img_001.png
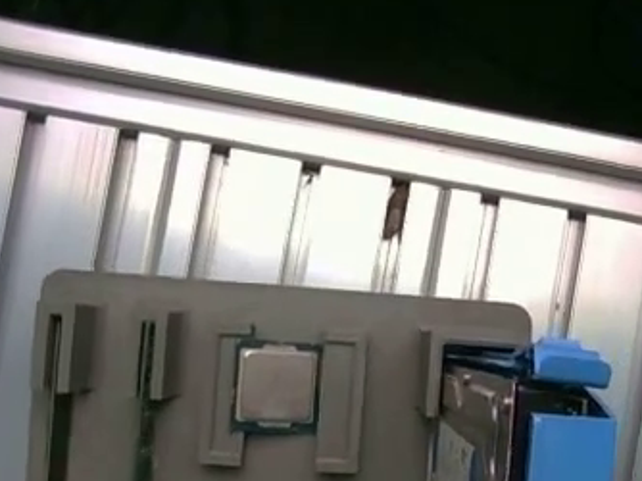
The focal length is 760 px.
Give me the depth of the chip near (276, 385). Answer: That's 31 cm.
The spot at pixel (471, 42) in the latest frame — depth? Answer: Looks like 121 cm.
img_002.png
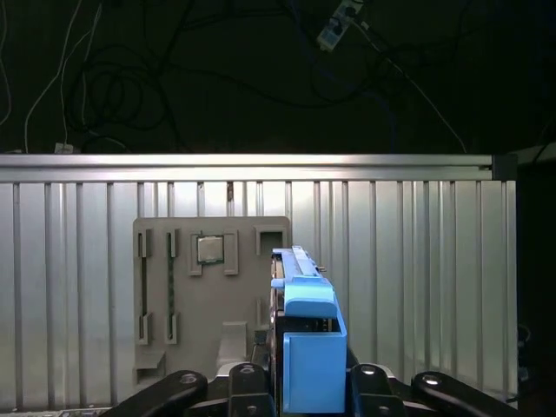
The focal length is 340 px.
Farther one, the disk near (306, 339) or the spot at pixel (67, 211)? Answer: I'd go with the spot at pixel (67, 211).
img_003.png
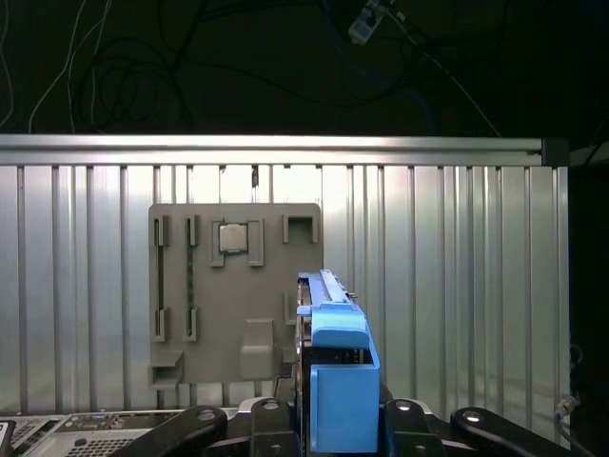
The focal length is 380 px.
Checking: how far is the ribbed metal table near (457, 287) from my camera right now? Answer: Its depth is about 49 cm.
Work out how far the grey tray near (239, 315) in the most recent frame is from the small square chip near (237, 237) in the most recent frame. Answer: Estimated: 10 cm.
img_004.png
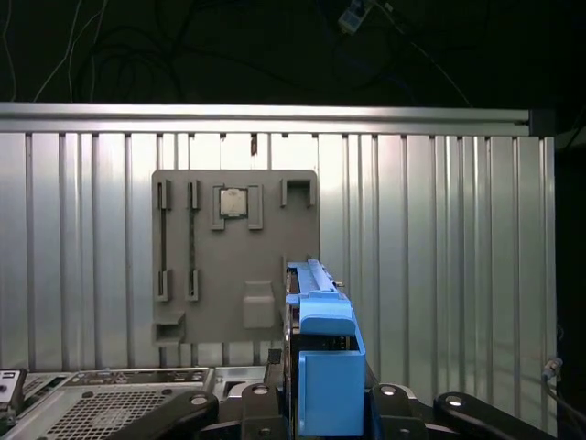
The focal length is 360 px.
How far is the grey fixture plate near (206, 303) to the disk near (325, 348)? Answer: The distance is about 37 cm.
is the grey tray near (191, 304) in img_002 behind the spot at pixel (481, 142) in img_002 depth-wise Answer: No.
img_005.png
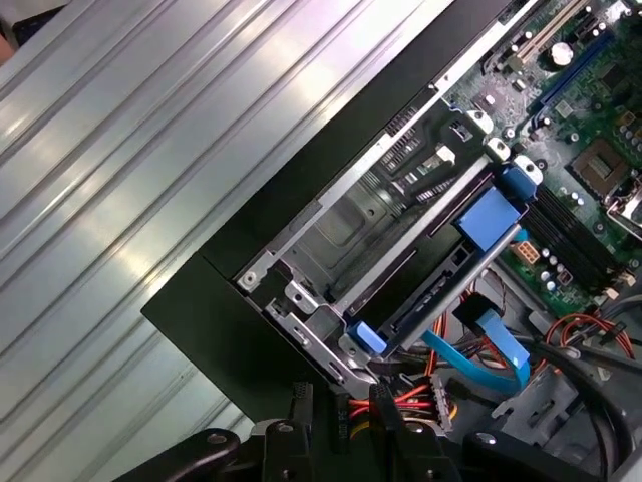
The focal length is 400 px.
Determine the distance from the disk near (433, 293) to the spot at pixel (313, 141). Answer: About 9 cm apart.
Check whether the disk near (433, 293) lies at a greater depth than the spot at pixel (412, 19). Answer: No.
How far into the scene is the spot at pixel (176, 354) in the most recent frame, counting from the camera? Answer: Depth: 34 cm.
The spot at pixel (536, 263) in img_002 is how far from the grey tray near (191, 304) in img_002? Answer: It comes to 137 cm.
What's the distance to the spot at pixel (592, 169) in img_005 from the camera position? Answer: Maybe 34 cm.
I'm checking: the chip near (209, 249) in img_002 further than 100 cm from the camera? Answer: No.
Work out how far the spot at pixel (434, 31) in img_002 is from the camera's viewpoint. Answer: The spot at pixel (434, 31) in img_002 sits about 138 cm away.
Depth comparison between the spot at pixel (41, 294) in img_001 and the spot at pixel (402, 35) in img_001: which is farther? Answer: It would be the spot at pixel (402, 35) in img_001.
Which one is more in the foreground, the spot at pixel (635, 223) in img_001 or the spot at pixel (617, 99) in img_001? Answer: It's the spot at pixel (635, 223) in img_001.
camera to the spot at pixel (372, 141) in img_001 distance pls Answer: 34 cm or so.
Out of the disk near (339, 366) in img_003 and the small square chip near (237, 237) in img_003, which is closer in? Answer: That's the disk.
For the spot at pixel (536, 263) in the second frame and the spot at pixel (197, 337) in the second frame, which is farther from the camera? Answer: The spot at pixel (536, 263) in the second frame is the more distant one.
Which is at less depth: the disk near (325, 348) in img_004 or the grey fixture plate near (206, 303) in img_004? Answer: The disk, I think.
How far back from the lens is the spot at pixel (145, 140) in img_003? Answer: Around 46 cm.
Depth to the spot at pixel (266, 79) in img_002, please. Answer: Approximately 132 cm.
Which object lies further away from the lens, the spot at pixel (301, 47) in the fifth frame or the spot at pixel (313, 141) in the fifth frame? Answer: My answer is the spot at pixel (301, 47) in the fifth frame.
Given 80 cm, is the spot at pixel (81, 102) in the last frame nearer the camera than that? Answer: Yes.
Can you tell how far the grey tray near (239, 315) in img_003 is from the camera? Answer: It's roughly 46 cm from the lens.
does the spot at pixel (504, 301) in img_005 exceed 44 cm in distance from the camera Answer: No.
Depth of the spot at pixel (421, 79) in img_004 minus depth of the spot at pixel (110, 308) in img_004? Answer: Roughly 90 cm.
